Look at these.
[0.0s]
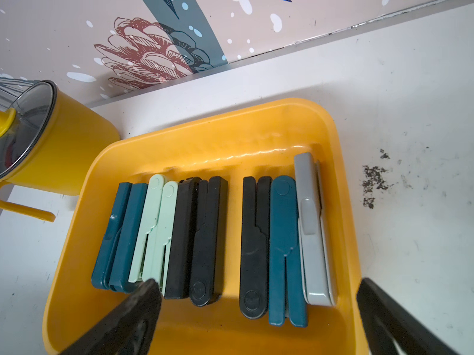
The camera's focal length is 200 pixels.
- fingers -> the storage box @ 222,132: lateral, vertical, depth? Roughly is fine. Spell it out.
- Left: five centimetres / up: two centimetres / forward: nineteen centimetres
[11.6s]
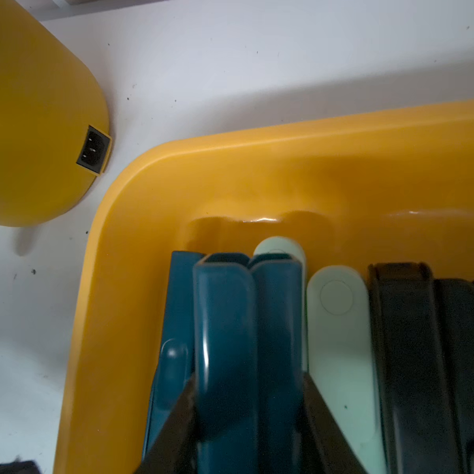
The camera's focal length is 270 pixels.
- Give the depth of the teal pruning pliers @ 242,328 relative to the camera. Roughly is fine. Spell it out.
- Seven centimetres
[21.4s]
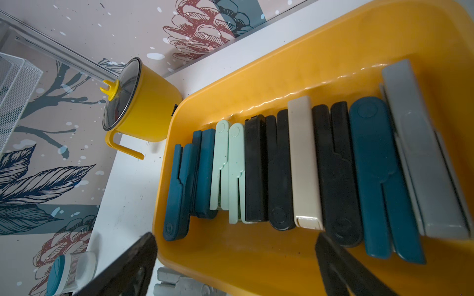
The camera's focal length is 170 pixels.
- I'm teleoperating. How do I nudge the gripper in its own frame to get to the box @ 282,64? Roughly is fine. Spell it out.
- Right: six centimetres / up: eight centimetres / forward: seventeen centimetres
